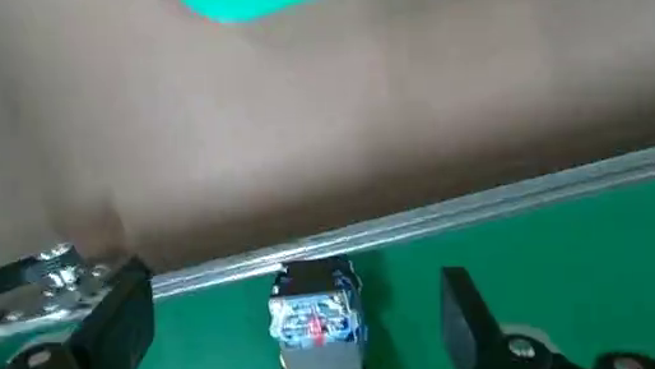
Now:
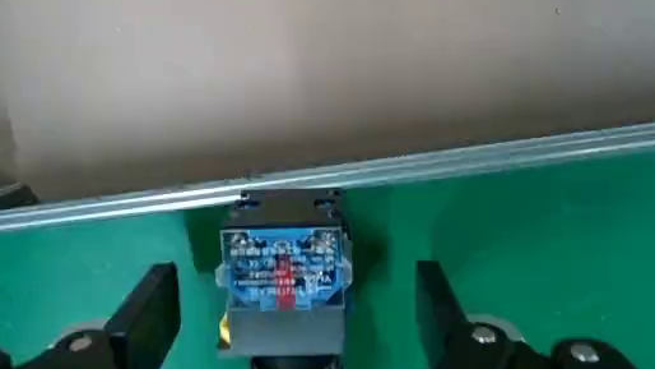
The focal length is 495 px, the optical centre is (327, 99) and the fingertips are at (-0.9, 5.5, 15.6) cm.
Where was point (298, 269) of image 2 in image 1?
[322, 321]
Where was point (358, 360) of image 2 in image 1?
out of view
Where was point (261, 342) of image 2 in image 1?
out of view
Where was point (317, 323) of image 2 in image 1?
[341, 353]
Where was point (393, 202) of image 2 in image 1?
[391, 257]
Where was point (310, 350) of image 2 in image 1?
out of view
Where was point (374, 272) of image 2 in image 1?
[383, 306]
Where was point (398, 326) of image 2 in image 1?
[408, 341]
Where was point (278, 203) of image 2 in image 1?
[303, 275]
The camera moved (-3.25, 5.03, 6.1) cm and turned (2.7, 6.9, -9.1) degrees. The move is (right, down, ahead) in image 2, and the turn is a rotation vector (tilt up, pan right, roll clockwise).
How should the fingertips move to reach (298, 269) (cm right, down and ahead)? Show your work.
Same point in image 1: (322, 321)
Lens distortion: small
Without the rotation = (322, 321) rotated by (-2.7, -6.9, 9.1) degrees = (223, 344)
Disparity in x = 223 - 298 = -75 px
Pixels from centre = 223 - 327 = -104 px
Depth = (focal length * move right - pixels from centre * move ahead) / disparity = (495 * (-3.25) - (-104) * 6.1) / (-75) = (-1608.75 - (-634.4)) / (-75) = -974.35 / (-75) = 13.0 cm
Right of the camera = (x - centre x) * depth / focal length = (298 - 327) * 13.0 / 495 = -0.8 cm
Down from the camera = (y - centre y) * depth / focal length = (269 - 99) * 13.0 / 495 = 4.5 cm
Offset = (right, down, depth) - fingertips = (-0.8, 4.5, 13.0) - (-0.9, 5.5, 15.6) = (0.1, -1.0, -2.6) cm
Between the fingers? maybe
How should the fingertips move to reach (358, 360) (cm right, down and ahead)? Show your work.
Same point in image 1: out of view, so can't triangulate
Depth by eye ~ 16.8 cm
Right of the camera = (x - centre x) * depth / focal length = (358 - 327) * 16.8 / 495 = 1.1 cm
Down from the camera = (y - centre y) * depth / focal length = (360 - 99) * 16.8 / 495 = 8.9 cm
Offset = (right, down, depth) - fingertips = (1.1, 8.9, 16.8) - (-0.9, 5.5, 15.6) = (2.0, 3.4, 1.2) cm
Between the fingers? no
